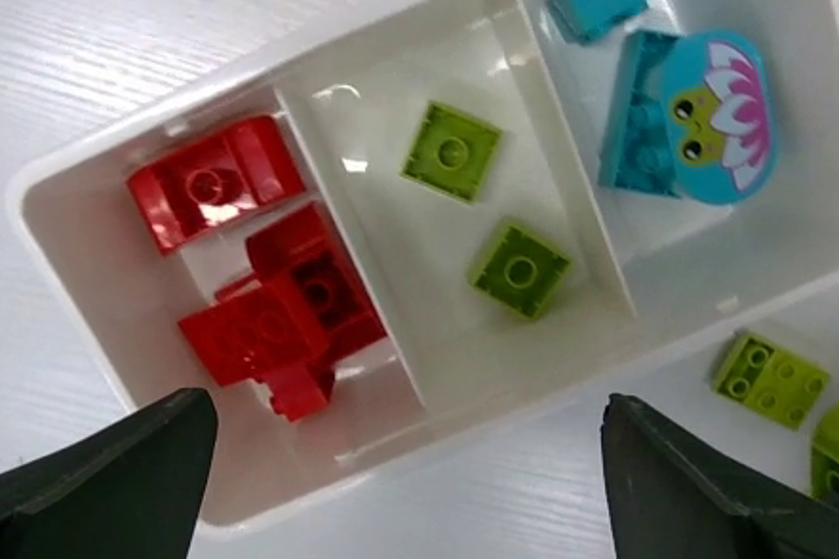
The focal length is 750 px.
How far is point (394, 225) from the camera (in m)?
0.33
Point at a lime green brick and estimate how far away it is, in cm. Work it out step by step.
Location: (765, 377)
Opposite edges: (755, 410), (786, 351)
Span in pixels = √((786 - 755)² + (410 - 351)²) = 67 px
Actual span ≈ 3.0 cm
Depth = focal length · actual span / span in pixels = 750 · 3.0 / 67 = 33.6 cm
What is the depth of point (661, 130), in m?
0.28
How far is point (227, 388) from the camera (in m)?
0.31
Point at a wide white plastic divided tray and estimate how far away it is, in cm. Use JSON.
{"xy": [668, 272], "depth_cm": 31.1}
